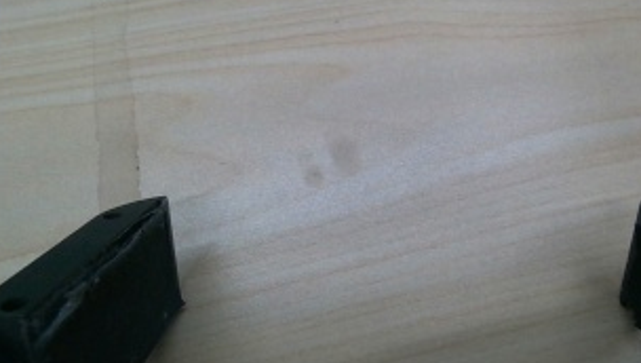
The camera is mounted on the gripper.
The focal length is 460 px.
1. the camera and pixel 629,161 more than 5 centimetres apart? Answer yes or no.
yes
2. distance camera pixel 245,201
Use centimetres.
10.7 centimetres
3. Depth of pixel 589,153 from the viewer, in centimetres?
10.5 centimetres
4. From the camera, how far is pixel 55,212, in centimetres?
10.9 centimetres
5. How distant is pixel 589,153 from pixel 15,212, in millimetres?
135 millimetres
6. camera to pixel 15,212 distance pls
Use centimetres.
11.0 centimetres
